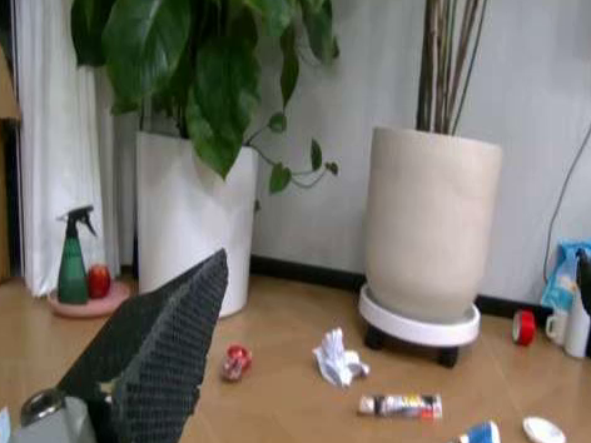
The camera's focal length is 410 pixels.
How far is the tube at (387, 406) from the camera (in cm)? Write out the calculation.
Actual size ≈ 20.5 cm
Edge pixels: (358, 406), (441, 406)
Size in pixels = 441 − 358 = 83 px
Depth = focal length × actual size ÷ size in pixels = 410 × 20.5 ÷ 83 = 101.3 cm
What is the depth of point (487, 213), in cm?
116.6
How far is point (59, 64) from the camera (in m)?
1.17
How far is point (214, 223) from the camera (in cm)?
121.3
